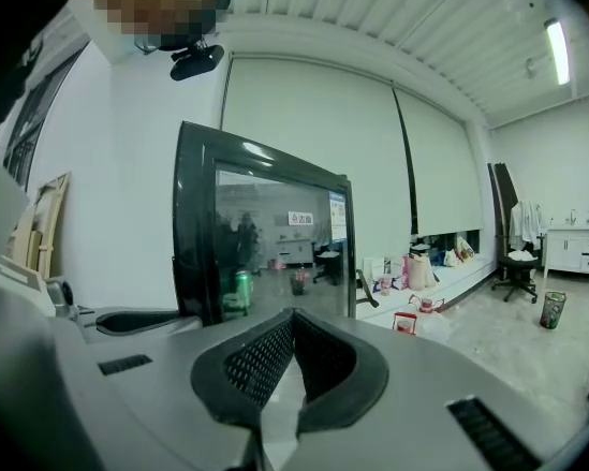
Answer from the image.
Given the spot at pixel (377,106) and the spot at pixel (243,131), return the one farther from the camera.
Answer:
the spot at pixel (377,106)
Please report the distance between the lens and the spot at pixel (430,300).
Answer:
0.71 meters
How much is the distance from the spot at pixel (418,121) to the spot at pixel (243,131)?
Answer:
2.04 meters
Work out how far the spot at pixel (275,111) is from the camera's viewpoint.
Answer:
1.11 meters
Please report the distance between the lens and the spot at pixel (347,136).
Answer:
1.24 meters
